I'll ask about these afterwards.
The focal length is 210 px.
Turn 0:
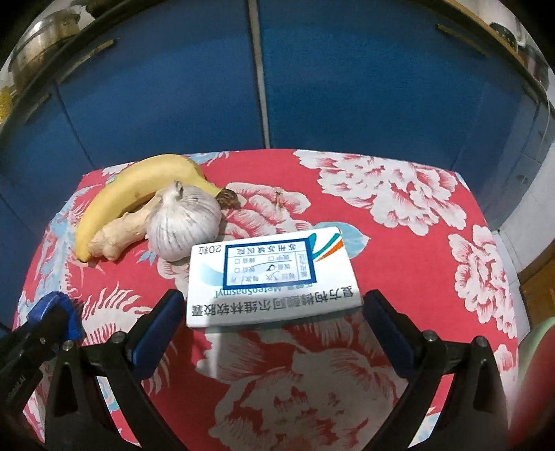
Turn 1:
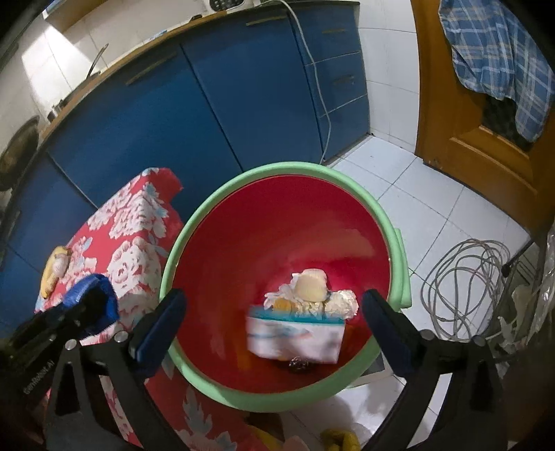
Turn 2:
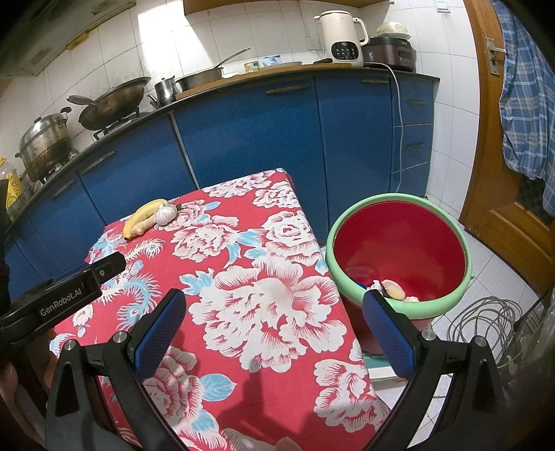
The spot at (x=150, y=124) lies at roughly 0.498 m from the camera.
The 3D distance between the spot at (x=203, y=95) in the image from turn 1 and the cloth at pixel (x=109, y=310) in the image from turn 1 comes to 0.597 m.
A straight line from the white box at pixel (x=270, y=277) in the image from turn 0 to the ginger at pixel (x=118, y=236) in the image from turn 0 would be 0.128 m long.
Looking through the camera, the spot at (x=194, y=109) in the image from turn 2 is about 0.525 m away.
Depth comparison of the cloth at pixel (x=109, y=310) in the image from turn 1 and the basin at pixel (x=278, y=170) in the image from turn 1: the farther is the basin.
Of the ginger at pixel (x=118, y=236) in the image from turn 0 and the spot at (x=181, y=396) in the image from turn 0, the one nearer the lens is the spot at (x=181, y=396) in the image from turn 0.
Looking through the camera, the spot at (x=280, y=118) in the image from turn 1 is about 0.696 m away.
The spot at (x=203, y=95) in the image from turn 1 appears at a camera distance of 0.501 m.
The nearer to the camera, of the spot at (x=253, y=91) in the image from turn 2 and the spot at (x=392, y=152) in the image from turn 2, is the spot at (x=253, y=91) in the image from turn 2.
